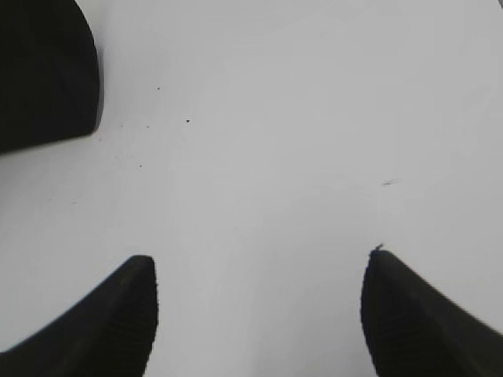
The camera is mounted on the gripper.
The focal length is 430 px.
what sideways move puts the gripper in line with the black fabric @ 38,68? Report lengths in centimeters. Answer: The lateral offset of the black fabric @ 38,68 from the gripper fingertips is 19.7 cm left.
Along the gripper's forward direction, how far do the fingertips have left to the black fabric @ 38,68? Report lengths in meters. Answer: The approach depth from the fingertips to the black fabric @ 38,68 is about 0.320 m.
